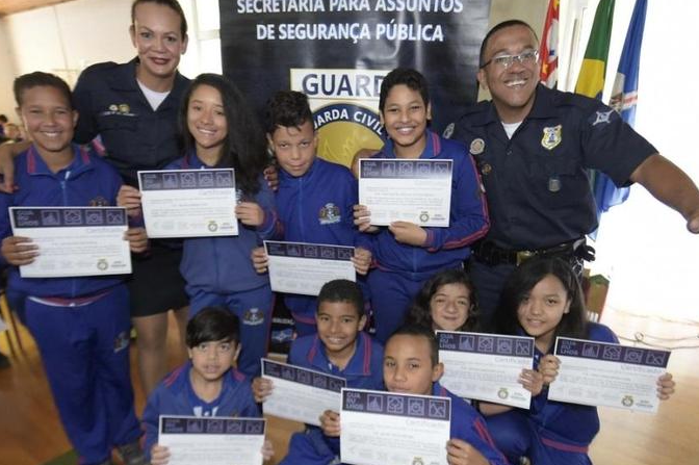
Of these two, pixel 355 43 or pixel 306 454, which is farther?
pixel 355 43

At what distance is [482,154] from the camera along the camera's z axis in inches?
87.6

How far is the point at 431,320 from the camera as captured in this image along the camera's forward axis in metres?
2.02

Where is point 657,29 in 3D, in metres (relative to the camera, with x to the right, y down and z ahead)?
(2.27, -1.47, 3.48)

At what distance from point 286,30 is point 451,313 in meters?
2.19

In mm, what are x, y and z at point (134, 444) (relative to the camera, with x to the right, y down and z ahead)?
(-1098, 1091, 2307)

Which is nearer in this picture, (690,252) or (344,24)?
(344,24)

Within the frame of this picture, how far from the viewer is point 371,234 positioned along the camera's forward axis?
2.28 metres

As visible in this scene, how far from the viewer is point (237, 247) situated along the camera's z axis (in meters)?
2.14

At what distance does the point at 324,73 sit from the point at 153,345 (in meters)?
1.96

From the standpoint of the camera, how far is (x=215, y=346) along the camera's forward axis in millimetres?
1872

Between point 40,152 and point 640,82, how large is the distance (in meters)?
3.96

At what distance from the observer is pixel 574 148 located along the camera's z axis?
2.10 metres

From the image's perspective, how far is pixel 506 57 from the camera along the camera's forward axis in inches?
79.0

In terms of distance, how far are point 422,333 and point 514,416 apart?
2.60 ft

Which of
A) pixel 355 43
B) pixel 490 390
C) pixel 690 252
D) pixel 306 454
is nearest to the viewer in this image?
pixel 490 390

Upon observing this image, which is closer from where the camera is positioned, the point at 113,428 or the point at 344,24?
the point at 113,428

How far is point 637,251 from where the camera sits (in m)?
3.91

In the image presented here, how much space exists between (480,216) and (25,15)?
11924 millimetres

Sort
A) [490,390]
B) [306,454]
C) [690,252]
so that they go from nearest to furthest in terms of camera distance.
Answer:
[490,390], [306,454], [690,252]

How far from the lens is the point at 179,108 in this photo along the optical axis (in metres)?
2.22

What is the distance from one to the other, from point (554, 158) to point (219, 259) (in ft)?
5.21

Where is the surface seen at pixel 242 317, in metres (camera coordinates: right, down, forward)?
(-0.51, 0.41, 2.20)
